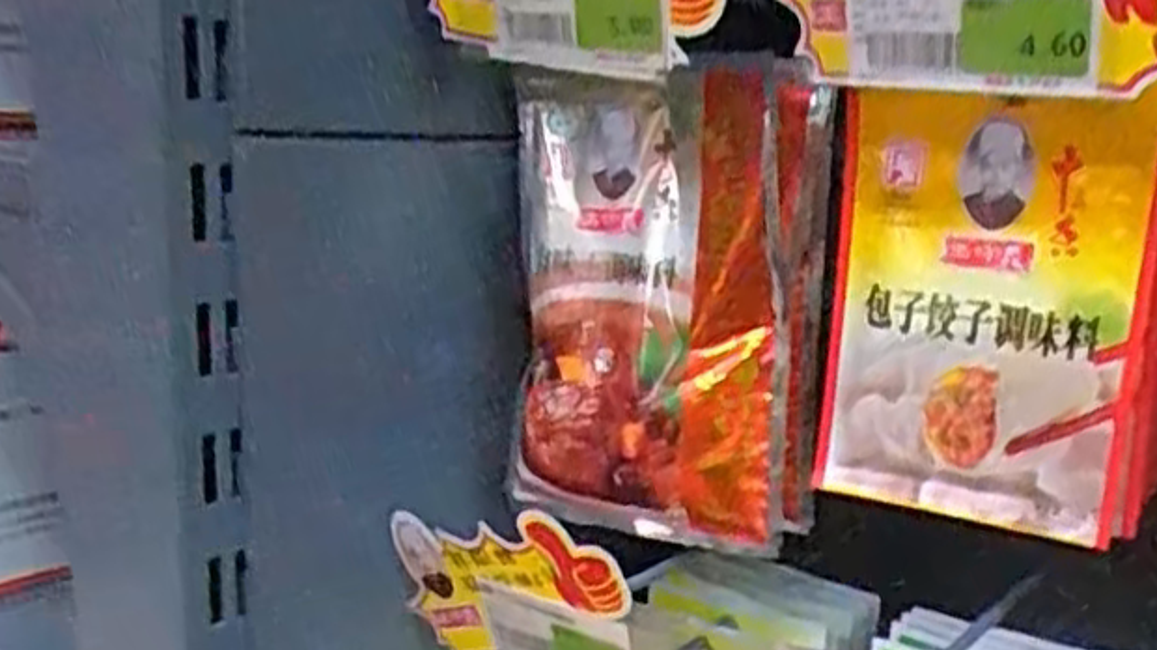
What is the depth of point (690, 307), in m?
0.487
